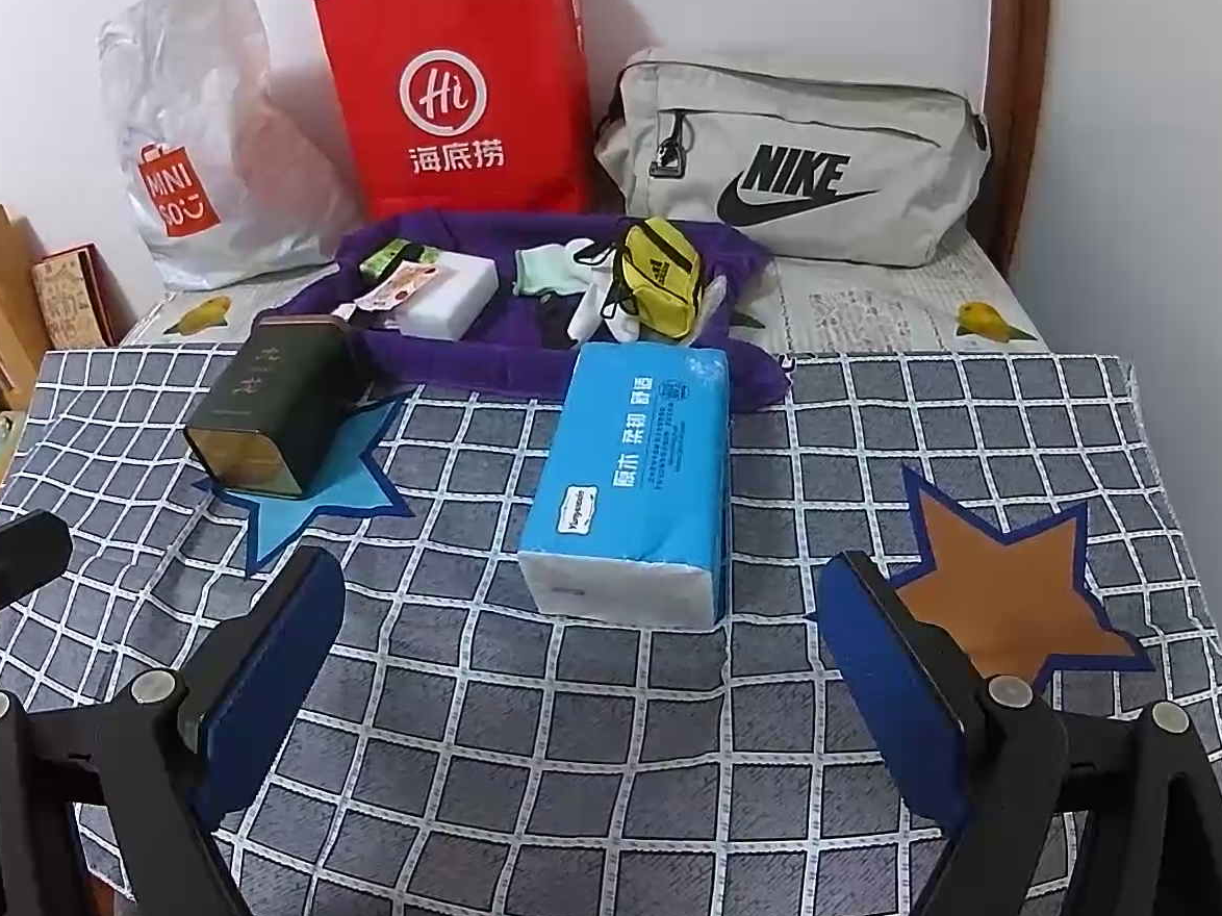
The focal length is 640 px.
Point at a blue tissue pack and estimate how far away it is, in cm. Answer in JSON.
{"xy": [622, 533], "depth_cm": 27.7}
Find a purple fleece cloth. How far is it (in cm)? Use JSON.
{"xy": [502, 354], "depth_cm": 42.3}
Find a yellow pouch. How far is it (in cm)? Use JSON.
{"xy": [640, 288], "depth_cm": 42.6}
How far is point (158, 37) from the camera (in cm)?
42.3
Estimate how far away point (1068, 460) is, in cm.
33.5
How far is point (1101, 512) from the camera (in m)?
0.297
